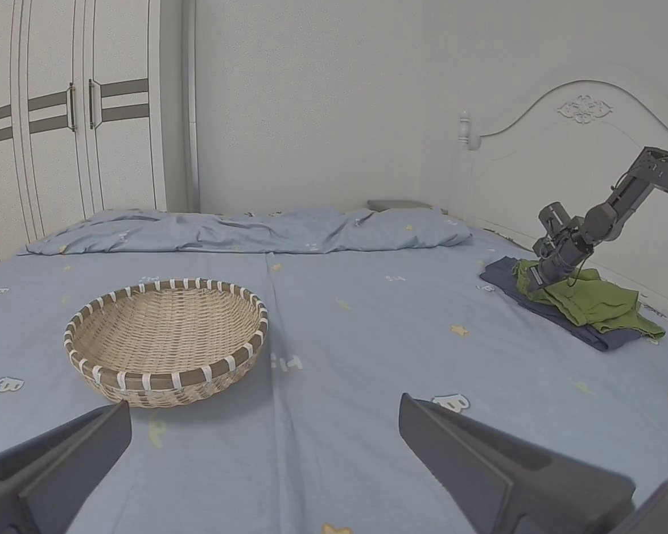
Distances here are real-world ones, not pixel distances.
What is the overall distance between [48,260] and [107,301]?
1.956 feet

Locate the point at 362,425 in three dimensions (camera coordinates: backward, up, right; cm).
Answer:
(-32.4, -18.1, 3.9)

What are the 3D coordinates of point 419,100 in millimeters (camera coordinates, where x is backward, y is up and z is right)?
(-1900, 1136, 634)

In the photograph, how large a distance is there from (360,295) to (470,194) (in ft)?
3.841

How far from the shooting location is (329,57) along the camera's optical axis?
1.643 meters

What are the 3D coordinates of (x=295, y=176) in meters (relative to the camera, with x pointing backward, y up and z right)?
(-1.853, 0.589, -0.238)

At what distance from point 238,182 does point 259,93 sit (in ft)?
1.894

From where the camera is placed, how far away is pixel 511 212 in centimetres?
124.9

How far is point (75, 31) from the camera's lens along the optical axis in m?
0.782

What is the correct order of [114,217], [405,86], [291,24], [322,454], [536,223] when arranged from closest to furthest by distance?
1. [322,454]
2. [114,217]
3. [536,223]
4. [291,24]
5. [405,86]

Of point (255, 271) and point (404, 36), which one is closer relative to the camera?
point (255, 271)

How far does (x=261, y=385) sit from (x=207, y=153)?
5.565 feet

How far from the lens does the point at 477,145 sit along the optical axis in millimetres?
1411

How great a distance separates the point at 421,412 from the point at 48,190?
1.737 m

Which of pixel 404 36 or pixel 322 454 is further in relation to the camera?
pixel 404 36

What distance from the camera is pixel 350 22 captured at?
1590mm

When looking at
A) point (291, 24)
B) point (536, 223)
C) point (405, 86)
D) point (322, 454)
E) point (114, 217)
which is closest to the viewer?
point (322, 454)

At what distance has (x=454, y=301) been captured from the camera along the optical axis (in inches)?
25.69

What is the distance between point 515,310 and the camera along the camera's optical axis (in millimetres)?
631

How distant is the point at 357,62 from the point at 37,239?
2188mm

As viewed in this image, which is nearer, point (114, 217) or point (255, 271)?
point (255, 271)

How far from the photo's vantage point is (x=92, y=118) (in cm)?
96.7

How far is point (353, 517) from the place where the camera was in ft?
0.714
